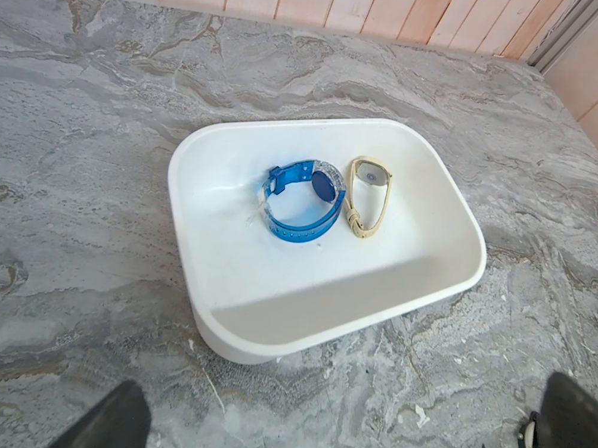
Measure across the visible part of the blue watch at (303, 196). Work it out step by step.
True span ≈ 6.7 cm
Edge pixels: (296, 163), (313, 239)
Apparent span = √((313 - 296)² + (239 - 163)²) = 78 px
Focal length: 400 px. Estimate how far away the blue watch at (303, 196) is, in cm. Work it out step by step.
Depth = focal length · true span / apparent span = 400 · 6.7 / 78 = 34.4 cm
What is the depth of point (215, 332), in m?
0.22
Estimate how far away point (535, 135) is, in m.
0.61
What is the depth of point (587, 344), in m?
0.41
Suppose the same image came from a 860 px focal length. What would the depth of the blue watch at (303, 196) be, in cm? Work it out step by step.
Depth = focal length · true span / apparent span = 860 · 6.7 / 78 = 73.9 cm
